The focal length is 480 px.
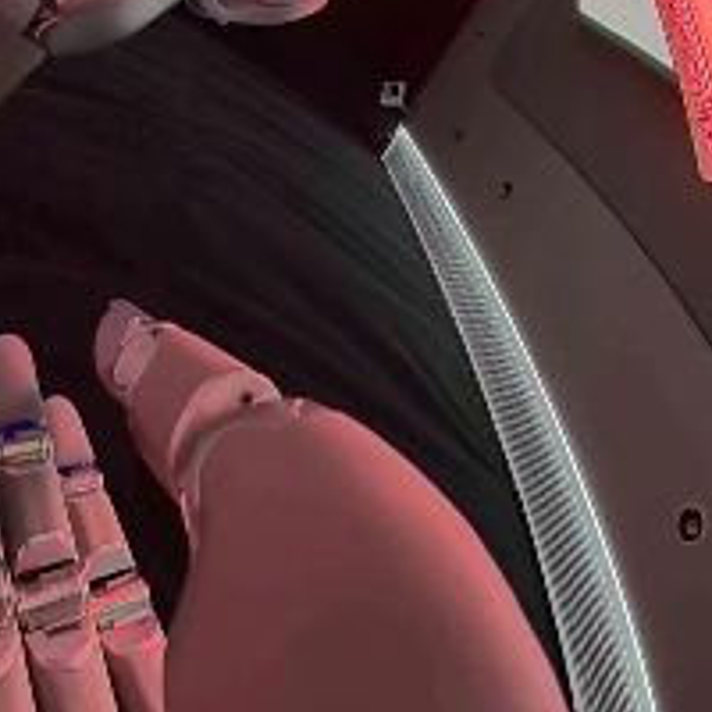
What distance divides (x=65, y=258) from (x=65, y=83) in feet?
2.09

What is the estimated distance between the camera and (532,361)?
5.796ft

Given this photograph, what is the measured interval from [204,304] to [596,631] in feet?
3.99

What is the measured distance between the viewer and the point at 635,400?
1426mm

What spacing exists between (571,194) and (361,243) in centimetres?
86.9

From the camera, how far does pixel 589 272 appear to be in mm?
1703

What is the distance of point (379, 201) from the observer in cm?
235.2

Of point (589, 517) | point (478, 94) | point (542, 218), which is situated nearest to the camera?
point (589, 517)

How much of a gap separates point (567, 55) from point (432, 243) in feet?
3.21

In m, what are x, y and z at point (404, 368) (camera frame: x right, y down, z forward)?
(0.137, 0.027, 1.392)

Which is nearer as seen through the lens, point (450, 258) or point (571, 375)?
point (571, 375)

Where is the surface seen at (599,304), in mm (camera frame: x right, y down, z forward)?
(850, -169, 1629)

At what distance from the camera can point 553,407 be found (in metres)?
1.63

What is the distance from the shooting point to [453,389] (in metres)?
1.60

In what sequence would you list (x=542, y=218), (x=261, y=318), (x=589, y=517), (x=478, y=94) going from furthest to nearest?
(x=478, y=94) → (x=542, y=218) → (x=589, y=517) → (x=261, y=318)

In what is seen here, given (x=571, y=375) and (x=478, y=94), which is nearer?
(x=571, y=375)

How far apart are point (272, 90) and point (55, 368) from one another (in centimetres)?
210.4

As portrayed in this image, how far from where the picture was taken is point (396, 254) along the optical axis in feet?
6.59

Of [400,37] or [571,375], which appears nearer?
[571,375]

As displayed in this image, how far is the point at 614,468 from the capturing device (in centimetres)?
139.9

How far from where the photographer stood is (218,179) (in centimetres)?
128.0

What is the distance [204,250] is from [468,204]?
1621mm

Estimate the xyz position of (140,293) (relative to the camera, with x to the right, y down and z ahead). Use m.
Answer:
(-0.367, -0.098, 0.783)
